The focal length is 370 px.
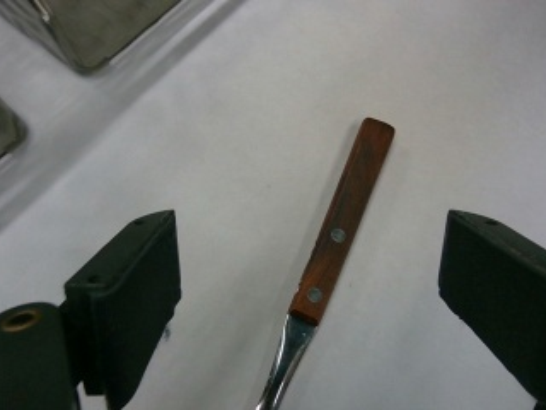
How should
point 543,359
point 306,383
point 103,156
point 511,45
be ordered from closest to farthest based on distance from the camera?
point 543,359 < point 306,383 < point 103,156 < point 511,45

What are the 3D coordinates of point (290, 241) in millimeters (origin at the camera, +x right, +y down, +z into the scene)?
(8, 16, 162)

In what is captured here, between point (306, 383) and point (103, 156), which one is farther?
point (103, 156)

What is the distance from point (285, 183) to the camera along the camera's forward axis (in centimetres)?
17.1

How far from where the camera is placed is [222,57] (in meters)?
0.190

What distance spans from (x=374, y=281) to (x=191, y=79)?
0.130 metres

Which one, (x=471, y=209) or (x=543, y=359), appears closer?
(x=543, y=359)

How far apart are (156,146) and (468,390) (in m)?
0.170

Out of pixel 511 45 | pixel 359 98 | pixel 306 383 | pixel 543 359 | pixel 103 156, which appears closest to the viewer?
pixel 543 359

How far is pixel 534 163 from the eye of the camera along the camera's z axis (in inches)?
7.28

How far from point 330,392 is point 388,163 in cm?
10.5

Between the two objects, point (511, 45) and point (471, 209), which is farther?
point (511, 45)

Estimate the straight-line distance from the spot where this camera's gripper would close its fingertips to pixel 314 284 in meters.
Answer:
0.043

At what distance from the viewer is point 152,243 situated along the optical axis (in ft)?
0.269

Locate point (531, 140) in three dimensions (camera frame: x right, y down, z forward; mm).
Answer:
(135, -33, 189)

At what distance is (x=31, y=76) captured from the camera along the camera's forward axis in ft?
0.584

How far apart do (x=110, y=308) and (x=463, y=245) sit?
0.260 feet

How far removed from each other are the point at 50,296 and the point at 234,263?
0.074 metres

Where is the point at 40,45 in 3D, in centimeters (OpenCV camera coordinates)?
(-11.5, -7.9, 18.3)

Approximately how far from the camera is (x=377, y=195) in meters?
0.172

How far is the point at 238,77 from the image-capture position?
187 millimetres

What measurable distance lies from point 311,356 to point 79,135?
0.141 m

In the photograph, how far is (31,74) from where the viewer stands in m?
0.178

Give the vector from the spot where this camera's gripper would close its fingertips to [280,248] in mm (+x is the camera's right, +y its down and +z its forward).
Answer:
(-8, 11, 47)

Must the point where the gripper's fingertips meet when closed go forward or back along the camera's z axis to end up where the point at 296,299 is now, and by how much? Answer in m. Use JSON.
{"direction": "forward", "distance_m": 0.033}

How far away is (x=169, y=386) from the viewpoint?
14.0 centimetres

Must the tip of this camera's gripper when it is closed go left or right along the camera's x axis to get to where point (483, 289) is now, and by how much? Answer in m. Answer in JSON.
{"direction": "right", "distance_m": 0.037}
